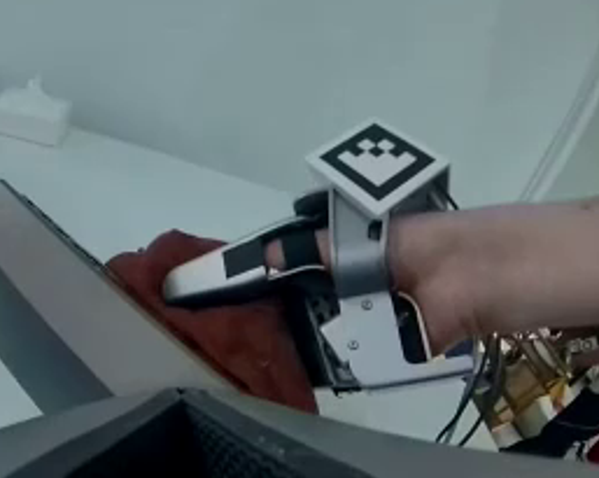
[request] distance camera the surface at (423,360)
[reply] 18.7 centimeters.
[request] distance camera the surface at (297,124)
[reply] 69.6 centimeters.
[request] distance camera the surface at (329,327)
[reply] 19.4 centimeters.
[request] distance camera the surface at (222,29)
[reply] 53.6 centimeters.
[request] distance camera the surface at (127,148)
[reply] 50.2 centimeters.
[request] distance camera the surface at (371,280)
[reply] 18.7 centimeters.
